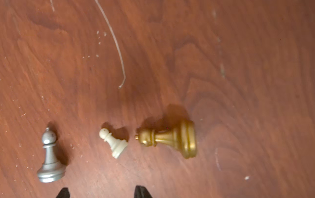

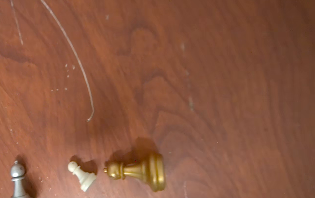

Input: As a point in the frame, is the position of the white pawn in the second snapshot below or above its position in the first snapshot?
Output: below
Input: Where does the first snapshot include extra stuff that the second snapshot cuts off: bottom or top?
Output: bottom
